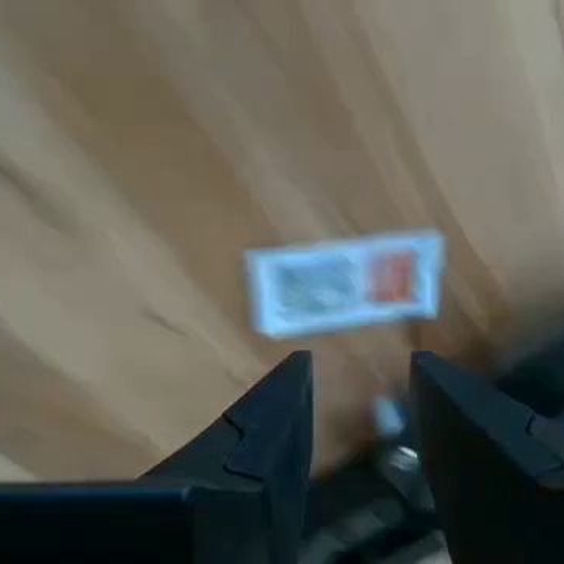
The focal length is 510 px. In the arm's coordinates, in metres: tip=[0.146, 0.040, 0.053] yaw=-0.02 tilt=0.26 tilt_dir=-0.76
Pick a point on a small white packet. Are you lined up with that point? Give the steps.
Small white packet: pixel (336, 284)
Where the gripper would land: (307, 218)
Error right in the image ≈ 0.012 m
Error up in the image ≈ -0.029 m
Image right, in the arm's axes = (cos(yaw), sin(yaw)) = (cos(-0.02), sin(-0.02)) = (1.000, -0.020)
Image up, in the arm's axes = (-sin(yaw), cos(yaw)) = (0.020, 1.000)
Move = error right × image right + error up × image up = 0.012 × (1.000, -0.020) + (-0.029) × (0.020, 1.000) = (0.011, -0.029) m
Goal = tip + move = (0.146, 0.040) + (0.011, -0.029) = (0.157, 0.011) m
Distance to move = √(0.011² + (-0.029)²) = 0.031 m
Lined up (within 0.02 m)? 0.031 ≥ 0.02, so no
